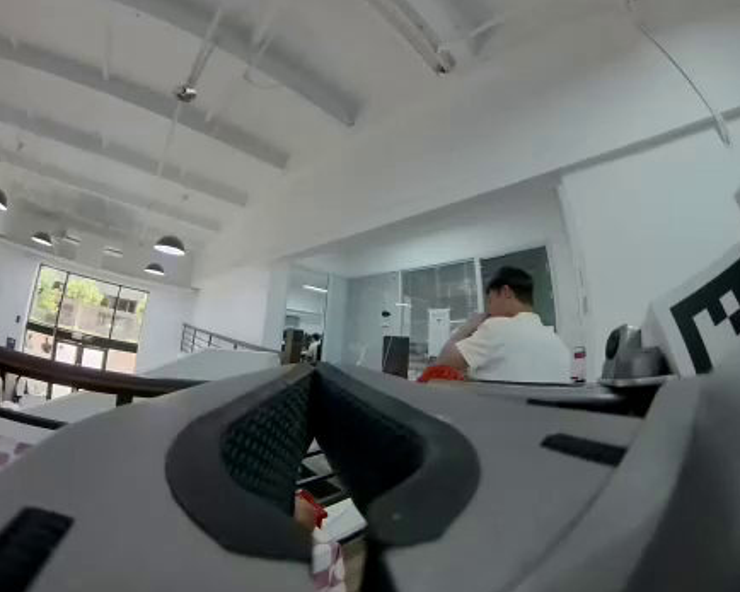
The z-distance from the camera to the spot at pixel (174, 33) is 1.16 m.
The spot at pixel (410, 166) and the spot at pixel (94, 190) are 5.92 m apart.
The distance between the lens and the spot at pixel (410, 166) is 1.99 m.
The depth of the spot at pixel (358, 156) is 2.45 m.
